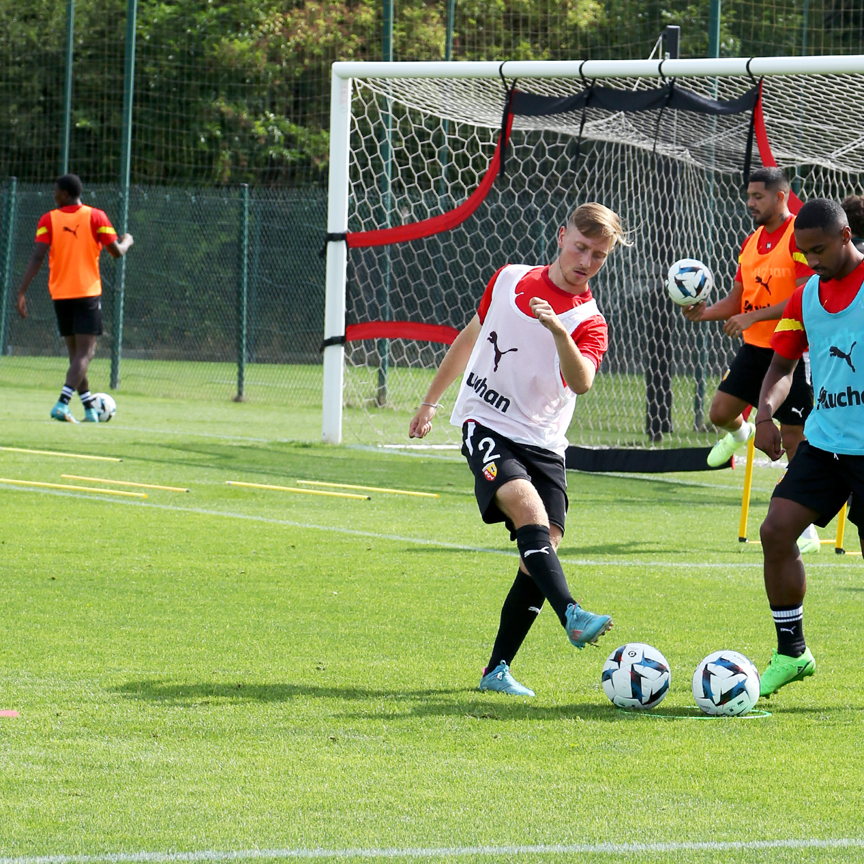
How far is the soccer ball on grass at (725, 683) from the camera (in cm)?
1125.0
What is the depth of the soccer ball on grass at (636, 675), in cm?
1130.5
